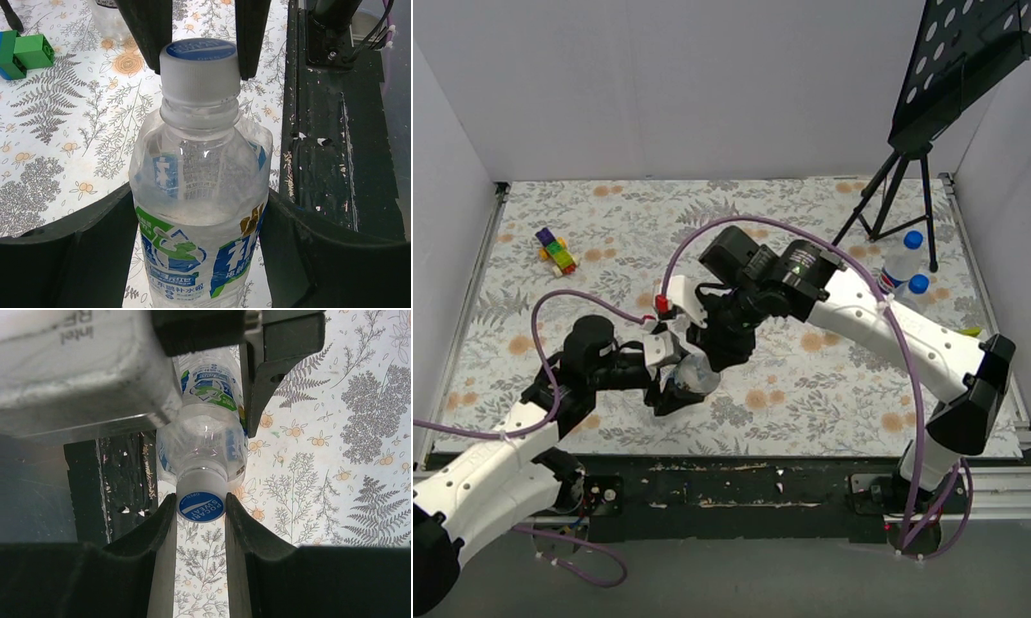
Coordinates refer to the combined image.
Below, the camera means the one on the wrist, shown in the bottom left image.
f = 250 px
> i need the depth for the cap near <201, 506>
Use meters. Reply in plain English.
The distance between the lens and the cap near <201, 506> is 0.140 m.
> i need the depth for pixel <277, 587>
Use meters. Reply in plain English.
The distance between the lens and pixel <277, 587> is 0.047 m.
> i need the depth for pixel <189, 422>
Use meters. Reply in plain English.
The distance between the lens and pixel <189, 422> is 0.160 m.
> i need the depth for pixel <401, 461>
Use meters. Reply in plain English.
The distance between the lens and pixel <401, 461> is 0.341 m.
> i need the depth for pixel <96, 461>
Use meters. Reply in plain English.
The distance between the lens and pixel <96, 461> is 0.382 m.
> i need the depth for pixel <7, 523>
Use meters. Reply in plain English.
The distance between the lens and pixel <7, 523> is 0.425 m.
